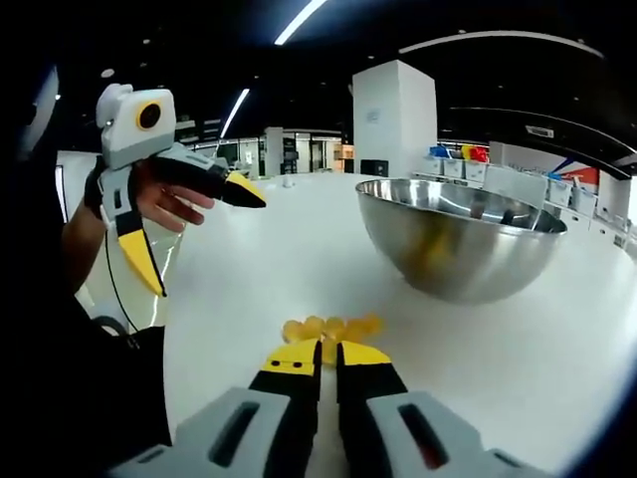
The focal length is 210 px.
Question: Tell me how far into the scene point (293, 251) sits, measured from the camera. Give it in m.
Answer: About 0.273m

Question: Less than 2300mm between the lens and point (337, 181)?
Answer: Yes

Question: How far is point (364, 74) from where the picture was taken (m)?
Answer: About 2.619m

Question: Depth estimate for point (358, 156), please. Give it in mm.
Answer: About 3209mm

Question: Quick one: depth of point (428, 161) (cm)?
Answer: About 237.1cm

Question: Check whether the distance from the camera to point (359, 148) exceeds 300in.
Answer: No

